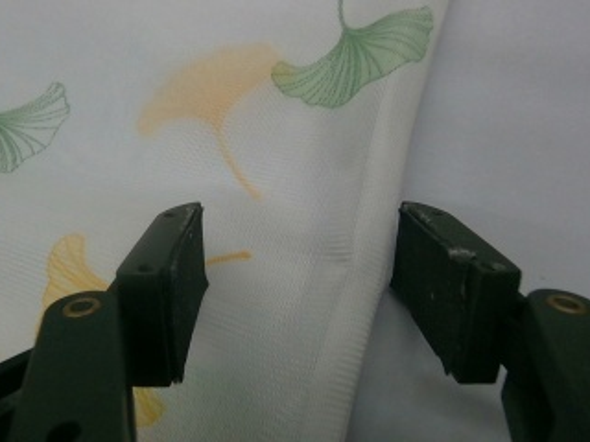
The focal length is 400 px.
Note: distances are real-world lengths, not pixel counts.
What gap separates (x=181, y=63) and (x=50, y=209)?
0.228 feet

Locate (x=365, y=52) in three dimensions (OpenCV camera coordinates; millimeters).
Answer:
(24, -57, 136)

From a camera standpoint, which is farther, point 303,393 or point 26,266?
point 26,266

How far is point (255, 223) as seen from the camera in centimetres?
11.9

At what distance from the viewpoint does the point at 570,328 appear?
63mm

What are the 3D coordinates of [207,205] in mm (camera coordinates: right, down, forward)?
(-27, -5, 124)

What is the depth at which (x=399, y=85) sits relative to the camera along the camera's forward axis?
128 millimetres

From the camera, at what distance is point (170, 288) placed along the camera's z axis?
0.069 metres

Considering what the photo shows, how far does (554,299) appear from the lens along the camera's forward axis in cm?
6.9

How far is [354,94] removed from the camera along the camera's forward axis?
0.130 m

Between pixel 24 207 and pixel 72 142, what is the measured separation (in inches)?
1.09

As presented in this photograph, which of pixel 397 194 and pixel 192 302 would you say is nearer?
pixel 192 302

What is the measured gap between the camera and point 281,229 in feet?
0.386

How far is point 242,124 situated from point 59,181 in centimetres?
6.6

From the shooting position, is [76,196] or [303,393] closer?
[303,393]

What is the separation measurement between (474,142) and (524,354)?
7.7 cm

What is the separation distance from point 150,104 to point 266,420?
0.111m

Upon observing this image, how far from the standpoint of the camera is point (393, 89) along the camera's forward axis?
0.128 metres

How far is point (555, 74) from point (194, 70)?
120mm

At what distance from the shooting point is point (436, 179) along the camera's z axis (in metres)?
0.123

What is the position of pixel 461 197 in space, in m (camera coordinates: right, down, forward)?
(0.049, -0.007, 0.121)

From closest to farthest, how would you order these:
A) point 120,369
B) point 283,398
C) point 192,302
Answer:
point 120,369
point 192,302
point 283,398

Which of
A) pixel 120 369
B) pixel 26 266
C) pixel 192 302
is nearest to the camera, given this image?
pixel 120 369
